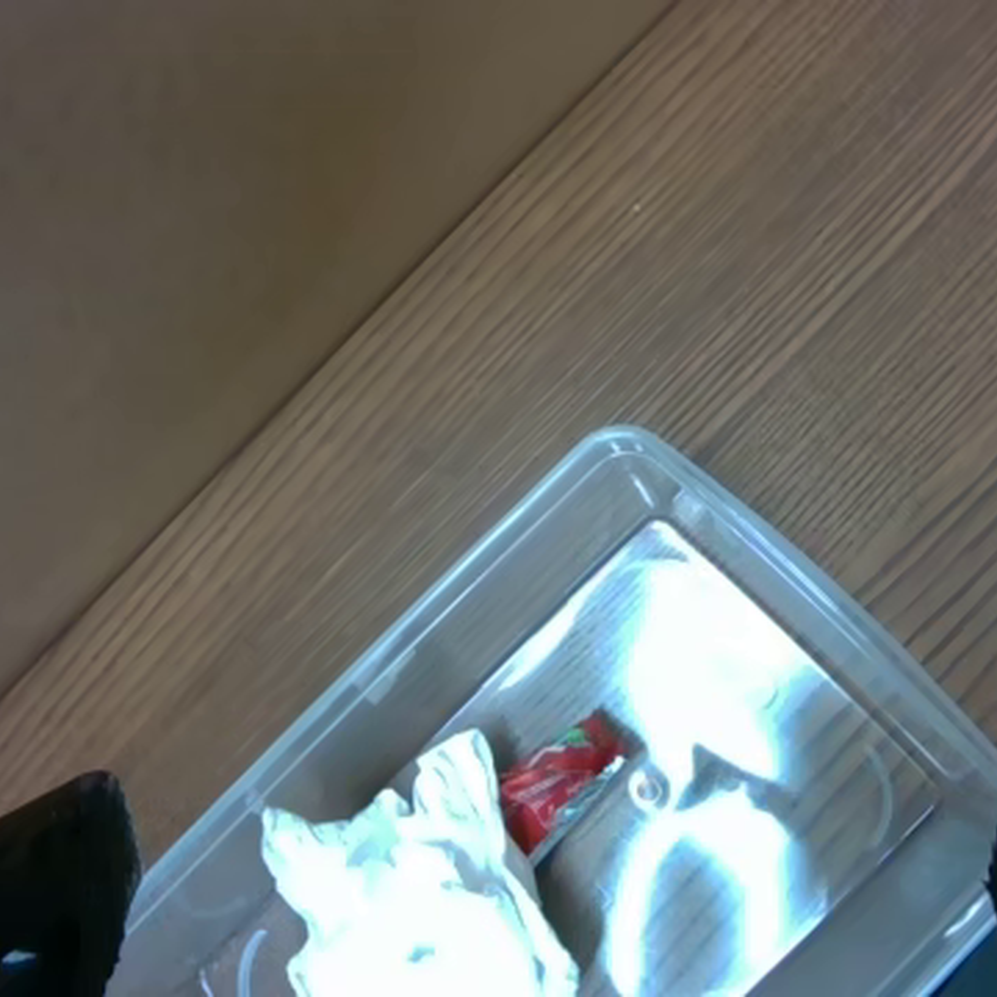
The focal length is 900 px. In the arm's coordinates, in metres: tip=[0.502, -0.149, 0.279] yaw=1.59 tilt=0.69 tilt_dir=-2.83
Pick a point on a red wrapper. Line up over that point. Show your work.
Red wrapper: pixel (560, 776)
Going straight down, the gripper lands at: (718, 735)
Error right in the picture ≈ -0.061 m
Error up in the picture ≈ -0.016 m
Picture right, in the arm's axes = (cos(yaw), sin(yaw)) = (cos(1.59), sin(1.59)) = (-0.019, 1.000)
Picture up, in the arm's axes = (-sin(yaw), cos(yaw)) = (-1.000, -0.019)
Move = error right * picture right + error up * picture up = -0.061 * (-0.019, 1.000) + (-0.016) * (-1.000, -0.019) = (0.017, -0.061) m
Goal = tip + move = (0.502, -0.149) + (0.017, -0.061) = (0.519, -0.210) m
Length of the move = sqrt(0.017^2 + (-0.061)^2) = 0.063 m
Lined up before the move (within 0.02 m)? 0.063 >= 0.02, so no
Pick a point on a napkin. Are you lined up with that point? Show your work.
Napkin: pixel (416, 873)
Going straight down, the gripper lands at: (718, 735)
Error right in the picture ≈ -0.107 m
Error up in the picture ≈ -0.049 m
Picture right, in the arm's axes = (cos(yaw), sin(yaw)) = (cos(1.59), sin(1.59)) = (-0.019, 1.000)
Picture up, in the arm's axes = (-sin(yaw), cos(yaw)) = (-1.000, -0.019)
Move = error right * picture right + error up * picture up = -0.107 * (-0.019, 1.000) + (-0.049) * (-1.000, -0.019) = (0.051, -0.106) m
Goal = tip + move = (0.502, -0.149) + (0.051, -0.106) = (0.553, -0.255) m
Length of the move = sqrt(0.051^2 + (-0.106)^2) = 0.118 m
Lined up (within 0.02 m)? 0.118 >= 0.02, so no
